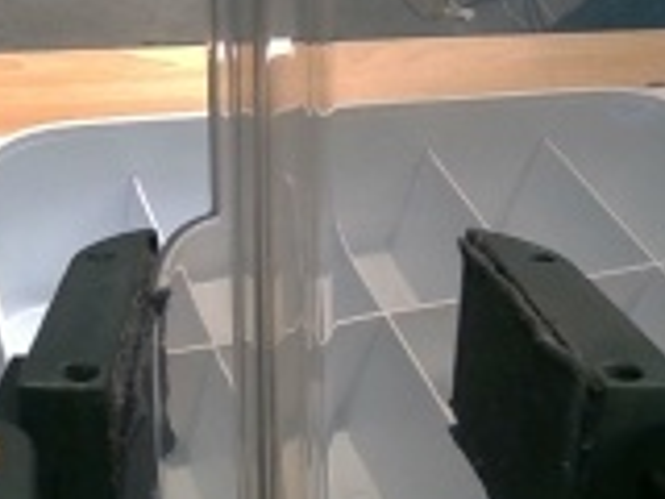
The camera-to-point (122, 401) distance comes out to 7.6 cm.
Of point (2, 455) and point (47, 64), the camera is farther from point (47, 64).
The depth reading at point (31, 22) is 151.4 cm.
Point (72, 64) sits 47.2 cm from the camera.
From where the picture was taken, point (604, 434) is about 7.3 cm away.
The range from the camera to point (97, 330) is 8.0 cm.
